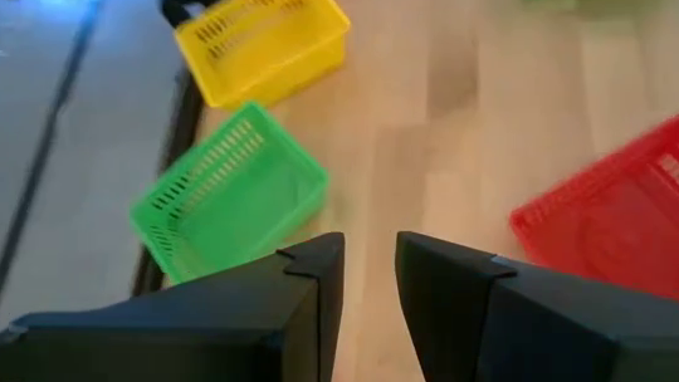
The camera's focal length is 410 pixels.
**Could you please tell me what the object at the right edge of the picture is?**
It is a red plastic basket, partly cut off by the edge of the picture.

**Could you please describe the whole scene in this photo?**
The photo looks past two dark gripper fingers at a light wooden surface with colourful plastic baskets on it. A yellow basket and a green one are on the left, a red one is on the right, and something blurry and green is at the top right. A grey area with a dark line running through it lies along the left side.

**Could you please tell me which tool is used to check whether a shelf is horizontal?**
A spirit level.

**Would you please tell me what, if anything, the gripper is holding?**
The gripper doesn't appear to be holding anything, as the gap between its fingers shows only the wooden surface.

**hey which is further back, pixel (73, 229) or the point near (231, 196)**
Pixel (73, 229) sits farther back.

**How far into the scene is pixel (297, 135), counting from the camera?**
Pixel (297, 135) sits about 0.430 m away.

